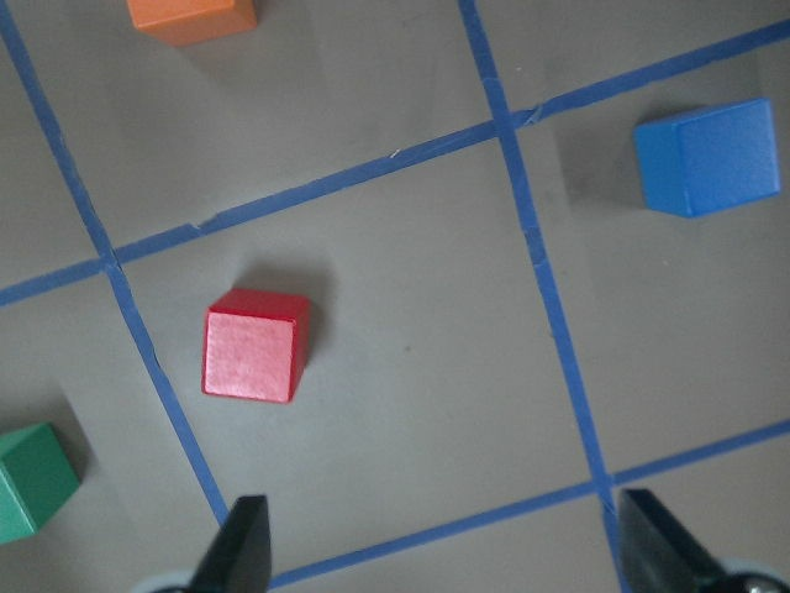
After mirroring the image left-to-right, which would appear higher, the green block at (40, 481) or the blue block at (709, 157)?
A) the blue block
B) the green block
A
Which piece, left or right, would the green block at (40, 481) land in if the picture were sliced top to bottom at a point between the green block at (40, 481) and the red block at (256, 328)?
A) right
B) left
B
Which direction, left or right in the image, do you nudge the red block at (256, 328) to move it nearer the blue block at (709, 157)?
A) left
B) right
B
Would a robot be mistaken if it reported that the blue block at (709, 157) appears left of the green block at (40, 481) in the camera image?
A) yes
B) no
A
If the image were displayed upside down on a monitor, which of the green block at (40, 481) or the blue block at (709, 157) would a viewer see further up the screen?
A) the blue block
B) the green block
B
